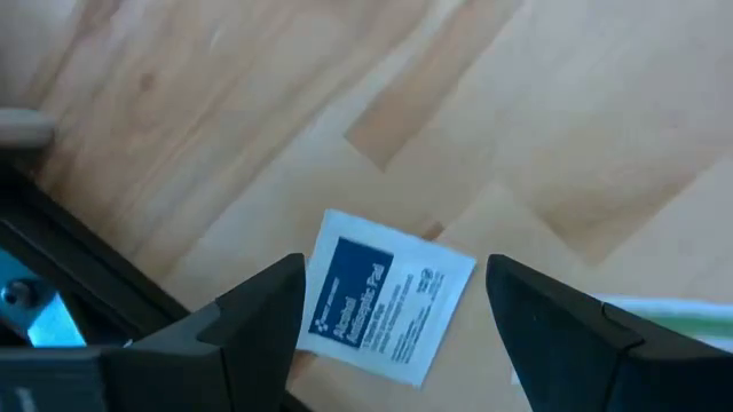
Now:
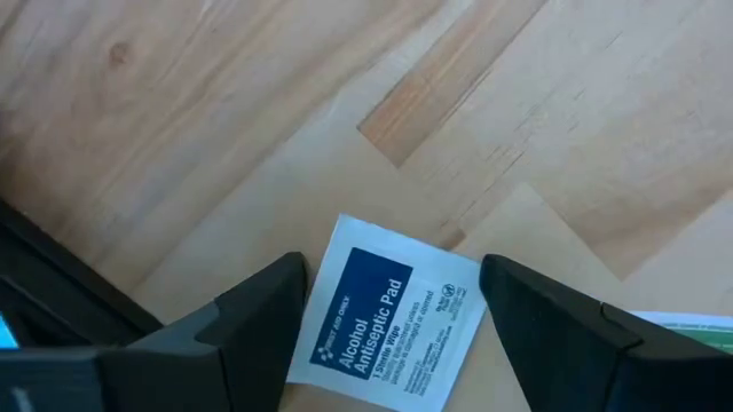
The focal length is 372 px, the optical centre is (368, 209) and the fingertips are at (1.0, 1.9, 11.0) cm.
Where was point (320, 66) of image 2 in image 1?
[311, 88]
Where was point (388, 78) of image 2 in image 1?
[369, 93]
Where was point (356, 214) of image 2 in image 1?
[344, 208]
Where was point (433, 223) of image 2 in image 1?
[416, 217]
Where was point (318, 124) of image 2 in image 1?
[310, 134]
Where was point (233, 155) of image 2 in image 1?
[241, 161]
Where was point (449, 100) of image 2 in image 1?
[425, 109]
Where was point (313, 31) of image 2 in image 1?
[305, 59]
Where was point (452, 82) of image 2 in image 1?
[427, 94]
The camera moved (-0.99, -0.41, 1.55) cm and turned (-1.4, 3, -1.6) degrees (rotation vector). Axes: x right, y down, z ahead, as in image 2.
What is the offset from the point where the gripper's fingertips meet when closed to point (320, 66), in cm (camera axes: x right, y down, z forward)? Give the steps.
Match in image 1: (311, 88)
Lens distortion: small
Without the rotation = (311, 88) rotated by (1.4, -3, 1.6) degrees = (294, 75)
Disparity in x = 294 - 320 = -26 px
Pixels from centre = 294 - 368 = -74 px
Depth = (focal length * move right - pixels from centre * move ahead) / disparity = (372 * (-0.99) - (-74) * 1.55) / (-26) = (-368.28 - (-114.7)) / (-26) = -253.58 / (-26) = 9.8 cm
Right of the camera = (x - centre x) * depth / focal length = (320 - 368) * 9.8 / 372 = -1.3 cm
Down from the camera = (y - centre y) * depth / focal length = (66 - 209) * 9.8 / 372 = -3.8 cm
From the fingertips = (right, down, depth) - fingertips = (-1.3, -3.8, 9.8) - (1.0, 1.9, 11.0) = (-2.3, -5.7, -1.2) cm
Would closing now pinch that exact spot? no
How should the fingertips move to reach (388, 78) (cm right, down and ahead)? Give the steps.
Match in image 1: (369, 93)
Lens distortion: small
Without the rotation = (369, 93) rotated by (1.4, -3, 1.6) degrees = (353, 83)
Disparity in x = 353 - 388 = -35 px
Pixels from centre = 353 - 368 = -15 px
Depth = (focal length * move right - pixels from centre * move ahead) / disparity = (372 * (-0.99) - (-15) * 1.55) / (-35) = (-368.28 - (-23.25)) / (-35) = -345.03 / (-35) = 9.9 cm
Right of the camera = (x - centre x) * depth / focal length = (388 - 368) * 9.9 / 372 = 0.5 cm
Down from the camera = (y - centre y) * depth / focal length = (78 - 209) * 9.9 / 372 = -3.5 cm
From the fingertips = (right, down, depth) - fingertips = (0.5, -3.5, 9.9) - (1.0, 1.9, 11.0) = (-0.5, -5.4, -1.1) cm
Would closing now pinch that exact spot? no
